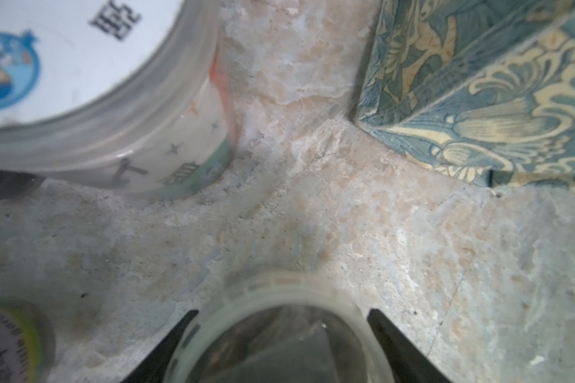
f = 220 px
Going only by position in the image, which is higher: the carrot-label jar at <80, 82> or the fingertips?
the carrot-label jar at <80, 82>
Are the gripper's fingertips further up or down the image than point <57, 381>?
up
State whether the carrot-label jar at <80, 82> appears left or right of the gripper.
left
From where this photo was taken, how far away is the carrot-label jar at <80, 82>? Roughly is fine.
43 mm
